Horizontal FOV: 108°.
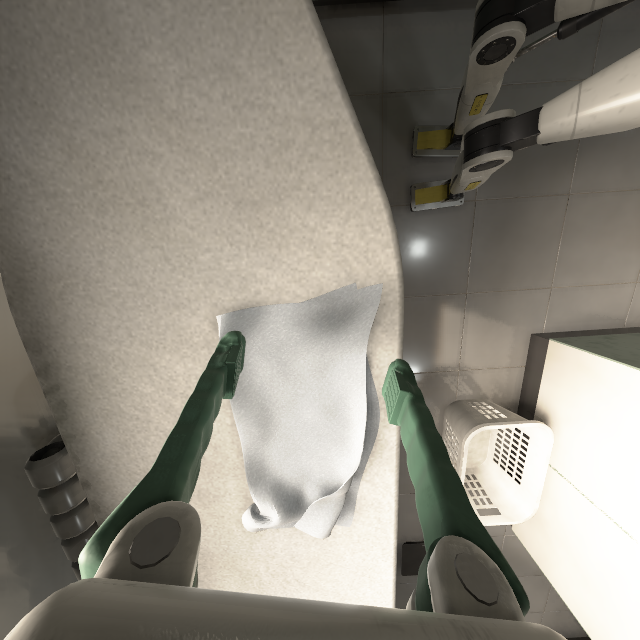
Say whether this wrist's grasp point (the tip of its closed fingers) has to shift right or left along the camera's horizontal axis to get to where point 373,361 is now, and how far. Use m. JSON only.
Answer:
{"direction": "right", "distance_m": 0.057}

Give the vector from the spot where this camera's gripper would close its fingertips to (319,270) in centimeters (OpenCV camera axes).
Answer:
(0.2, -7.9, 3.5)

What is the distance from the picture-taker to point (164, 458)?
73 millimetres

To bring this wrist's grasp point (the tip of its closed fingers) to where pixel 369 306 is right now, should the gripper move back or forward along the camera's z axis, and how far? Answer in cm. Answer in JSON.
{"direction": "forward", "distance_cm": 4.1}

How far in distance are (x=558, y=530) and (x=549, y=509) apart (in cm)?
7.7

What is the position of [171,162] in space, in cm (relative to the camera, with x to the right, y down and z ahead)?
(-12.0, -12.7, 18.5)

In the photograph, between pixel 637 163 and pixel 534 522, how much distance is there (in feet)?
5.753

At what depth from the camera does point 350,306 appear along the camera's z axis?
21.4 cm

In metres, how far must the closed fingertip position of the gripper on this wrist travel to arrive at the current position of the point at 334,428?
0.114

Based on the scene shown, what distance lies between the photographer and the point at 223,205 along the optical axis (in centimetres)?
19.4

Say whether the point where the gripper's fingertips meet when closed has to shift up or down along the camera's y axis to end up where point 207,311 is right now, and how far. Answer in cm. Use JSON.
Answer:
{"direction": "up", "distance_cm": 4.2}

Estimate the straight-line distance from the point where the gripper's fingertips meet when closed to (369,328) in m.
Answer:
0.071

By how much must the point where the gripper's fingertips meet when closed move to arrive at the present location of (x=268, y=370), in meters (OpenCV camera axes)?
(-0.049, 0.017, 0.057)

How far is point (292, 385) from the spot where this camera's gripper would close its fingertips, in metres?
0.075

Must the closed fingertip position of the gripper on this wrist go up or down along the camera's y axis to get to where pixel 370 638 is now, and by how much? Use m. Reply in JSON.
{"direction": "down", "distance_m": 0.018}

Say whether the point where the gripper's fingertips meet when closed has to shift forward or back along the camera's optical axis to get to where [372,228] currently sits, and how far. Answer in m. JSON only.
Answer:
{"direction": "forward", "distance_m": 0.026}

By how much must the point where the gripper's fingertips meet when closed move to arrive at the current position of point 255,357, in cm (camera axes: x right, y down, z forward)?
(-6.1, 0.3, 5.2)

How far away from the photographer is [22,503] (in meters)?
0.346

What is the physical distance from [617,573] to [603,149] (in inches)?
65.60

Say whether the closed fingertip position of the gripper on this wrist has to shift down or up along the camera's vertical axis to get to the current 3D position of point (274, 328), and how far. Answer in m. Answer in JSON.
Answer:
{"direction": "up", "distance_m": 0.026}
